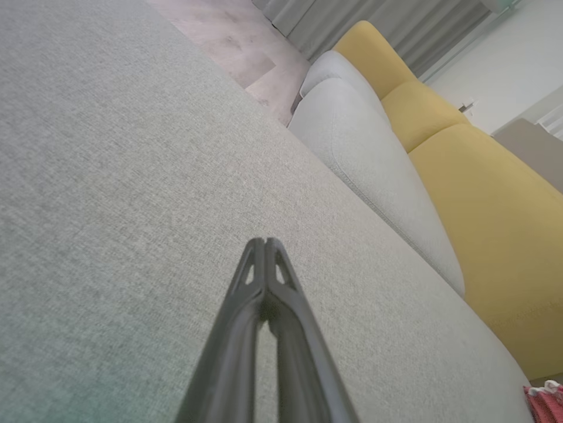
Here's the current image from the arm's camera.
What's the camera depth reading for the spot at (84, 51)?
Looks like 18.8cm.
checking depth order, the spot at (26, 40) or the spot at (507, 140) nearer the camera?
That's the spot at (26, 40).
What's the camera depth reading for the spot at (91, 212)?
About 12.6cm from the camera.
Between the spot at (508, 324) and the spot at (362, 78), which is nearer the lens?
The spot at (508, 324).
Is the spot at (268, 47) less than 100cm out from the lens? Yes or no?
No.
